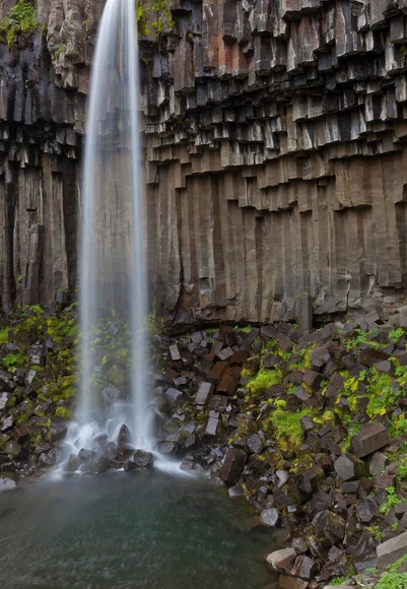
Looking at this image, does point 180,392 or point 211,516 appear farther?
point 180,392

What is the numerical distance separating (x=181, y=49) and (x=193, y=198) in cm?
447

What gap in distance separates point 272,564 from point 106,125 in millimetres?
14136

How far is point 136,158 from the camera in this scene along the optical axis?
17.1m

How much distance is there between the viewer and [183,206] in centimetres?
1668

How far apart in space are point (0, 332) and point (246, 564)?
38.7 ft

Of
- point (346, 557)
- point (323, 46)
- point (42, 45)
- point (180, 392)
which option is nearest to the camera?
point (346, 557)

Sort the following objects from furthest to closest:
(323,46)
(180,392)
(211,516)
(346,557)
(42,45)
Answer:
(42,45) > (180,392) > (323,46) > (211,516) > (346,557)

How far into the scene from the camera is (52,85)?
16848 mm

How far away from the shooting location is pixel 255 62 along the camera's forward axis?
41.3 ft

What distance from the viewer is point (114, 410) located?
14.4m

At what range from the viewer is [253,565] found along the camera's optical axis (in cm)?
801

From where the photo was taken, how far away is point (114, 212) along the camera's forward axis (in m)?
17.6

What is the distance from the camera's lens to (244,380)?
13677mm

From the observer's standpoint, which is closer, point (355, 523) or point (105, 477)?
point (355, 523)

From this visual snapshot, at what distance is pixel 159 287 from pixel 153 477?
22.8 ft

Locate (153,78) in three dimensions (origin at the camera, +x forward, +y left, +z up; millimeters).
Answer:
(15339, 1522, 6601)

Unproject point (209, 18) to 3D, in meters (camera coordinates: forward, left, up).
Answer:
(13.42, -0.16, 7.38)

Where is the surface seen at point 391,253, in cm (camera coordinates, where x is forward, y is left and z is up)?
(1280, -480, 105)

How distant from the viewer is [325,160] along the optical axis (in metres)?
13.6

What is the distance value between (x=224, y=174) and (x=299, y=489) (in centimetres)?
1010

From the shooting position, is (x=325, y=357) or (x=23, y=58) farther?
(x=23, y=58)

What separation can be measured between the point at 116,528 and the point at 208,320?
8.03 meters
